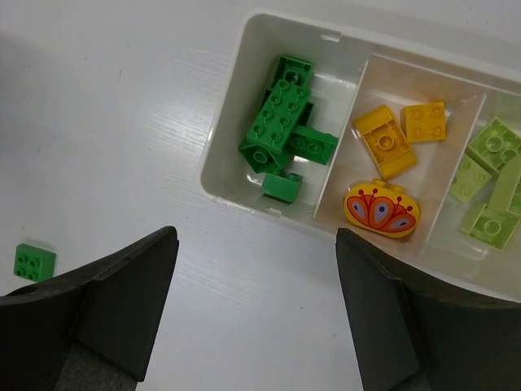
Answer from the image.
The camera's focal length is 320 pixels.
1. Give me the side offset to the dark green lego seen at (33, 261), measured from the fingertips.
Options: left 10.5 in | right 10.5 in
left 10.5 in
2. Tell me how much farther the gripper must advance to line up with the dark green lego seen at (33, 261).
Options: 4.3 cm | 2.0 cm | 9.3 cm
9.3 cm
